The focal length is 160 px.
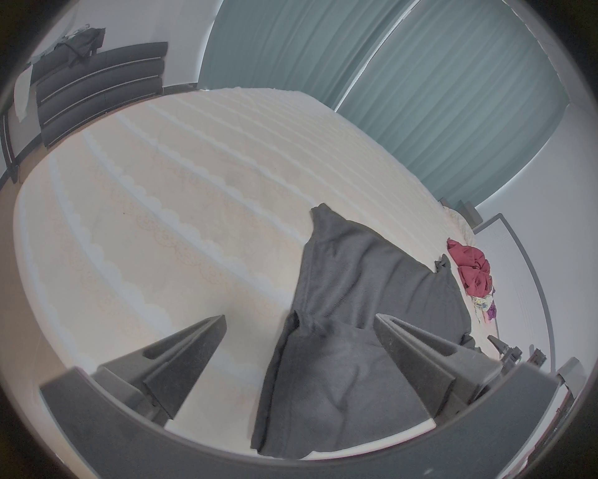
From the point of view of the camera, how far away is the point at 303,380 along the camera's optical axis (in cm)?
11.5

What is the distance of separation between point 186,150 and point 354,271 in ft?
0.987

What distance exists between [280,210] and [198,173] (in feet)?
0.398

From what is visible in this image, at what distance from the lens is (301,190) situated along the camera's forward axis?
0.849ft

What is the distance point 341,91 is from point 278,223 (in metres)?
1.538

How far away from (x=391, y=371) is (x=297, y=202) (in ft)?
0.888

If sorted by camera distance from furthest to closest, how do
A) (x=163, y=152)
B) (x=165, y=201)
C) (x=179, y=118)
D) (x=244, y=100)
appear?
(x=244, y=100), (x=179, y=118), (x=163, y=152), (x=165, y=201)

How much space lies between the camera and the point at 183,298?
4.44 inches

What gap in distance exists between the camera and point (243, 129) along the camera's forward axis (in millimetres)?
293

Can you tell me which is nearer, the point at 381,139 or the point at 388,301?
the point at 388,301

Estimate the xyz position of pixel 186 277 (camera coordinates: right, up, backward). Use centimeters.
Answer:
(-9.9, -3.3, -12.2)

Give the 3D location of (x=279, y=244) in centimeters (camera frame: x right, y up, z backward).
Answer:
(-2.2, -0.6, -18.6)

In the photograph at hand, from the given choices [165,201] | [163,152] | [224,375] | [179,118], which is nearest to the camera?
[224,375]

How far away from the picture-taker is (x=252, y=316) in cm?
13.3

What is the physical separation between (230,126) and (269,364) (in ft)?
1.312

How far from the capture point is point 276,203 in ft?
0.720

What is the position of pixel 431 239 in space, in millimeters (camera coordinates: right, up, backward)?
(479, -1, -481)

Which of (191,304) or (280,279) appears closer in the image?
(191,304)

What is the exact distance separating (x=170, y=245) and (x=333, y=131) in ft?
2.263

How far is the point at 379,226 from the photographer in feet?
1.055

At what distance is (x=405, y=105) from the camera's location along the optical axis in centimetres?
94.7

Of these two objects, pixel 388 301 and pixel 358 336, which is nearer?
pixel 358 336

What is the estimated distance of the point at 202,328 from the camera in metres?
0.070
